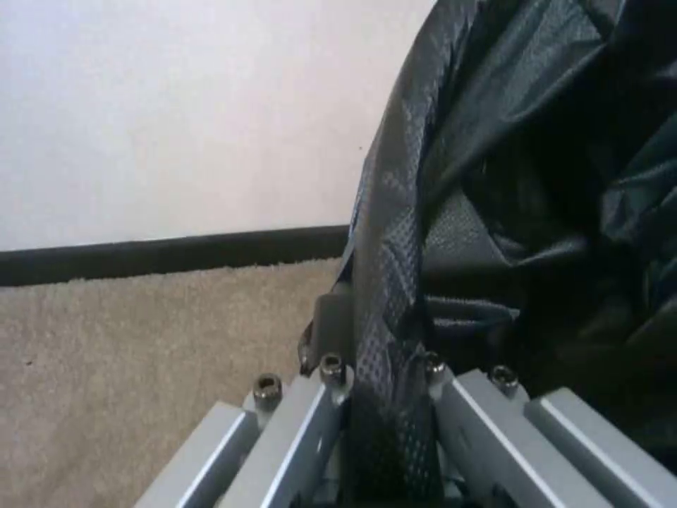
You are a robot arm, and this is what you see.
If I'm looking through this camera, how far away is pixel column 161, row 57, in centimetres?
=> 36.0 centimetres
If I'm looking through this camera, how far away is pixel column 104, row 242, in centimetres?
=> 50.3 centimetres
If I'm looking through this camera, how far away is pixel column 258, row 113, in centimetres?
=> 42.3 centimetres
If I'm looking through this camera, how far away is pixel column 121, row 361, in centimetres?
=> 48.1 centimetres
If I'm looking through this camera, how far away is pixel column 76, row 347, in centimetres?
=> 48.6 centimetres
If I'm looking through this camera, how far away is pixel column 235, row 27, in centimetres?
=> 36.2 centimetres
